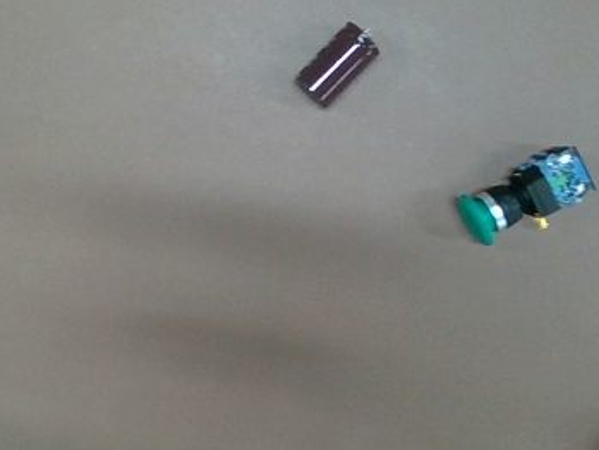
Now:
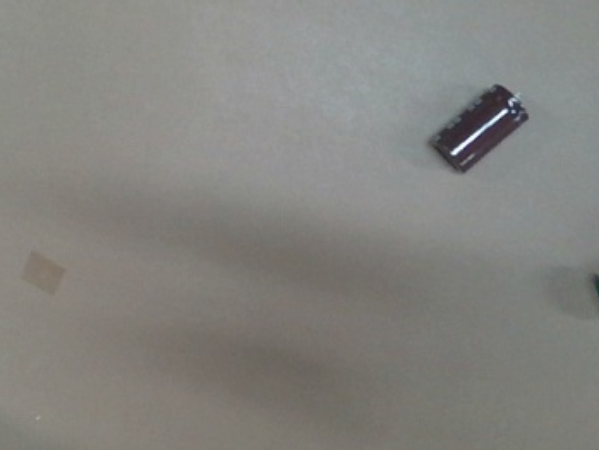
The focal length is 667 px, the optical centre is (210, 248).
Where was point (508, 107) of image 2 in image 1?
[359, 42]
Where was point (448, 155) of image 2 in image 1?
[309, 92]
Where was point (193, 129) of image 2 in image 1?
[74, 83]
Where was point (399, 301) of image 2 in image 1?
[279, 234]
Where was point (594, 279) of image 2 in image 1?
[453, 199]
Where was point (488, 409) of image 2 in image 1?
[368, 330]
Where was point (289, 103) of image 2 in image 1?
[162, 53]
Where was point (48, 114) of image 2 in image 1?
out of view
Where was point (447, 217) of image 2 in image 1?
[316, 151]
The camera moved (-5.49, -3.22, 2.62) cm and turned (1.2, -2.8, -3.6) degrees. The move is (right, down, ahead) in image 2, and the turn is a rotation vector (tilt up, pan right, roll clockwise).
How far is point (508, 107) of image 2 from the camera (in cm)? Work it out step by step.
Same point in image 1: (359, 42)
Lens distortion: small
Corrected for the turn = (359, 42) rotated by (-1.2, 2.8, 3.6) degrees = (405, 66)
Shift in x = 405 - 508 = -103 px
Pixels from centre = 405 - 210 = 195 px
Depth = (focal length * move right - pixels from centre * move ahead) / shift = (667 * (-5.49) - 195 * 2.62) / (-103) = (-3661.83 - 510.9) / (-103) = -4172.73 / (-103) = 40.5 cm
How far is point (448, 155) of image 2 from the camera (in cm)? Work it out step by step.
Same point in image 1: (309, 92)
Lens distortion: small
Corrected for the turn = (309, 92) rotated by (-1.2, 2.8, 3.6) degrees = (351, 113)
Shift in x = 351 - 448 = -97 px
Pixels from centre = 351 - 210 = 141 px
Depth = (focal length * move right - pixels from centre * move ahead) / shift = (667 * (-5.49) - 141 * 2.62) / (-97) = (-3661.83 - 369.42) / (-97) = -4031.25 / (-97) = 41.6 cm
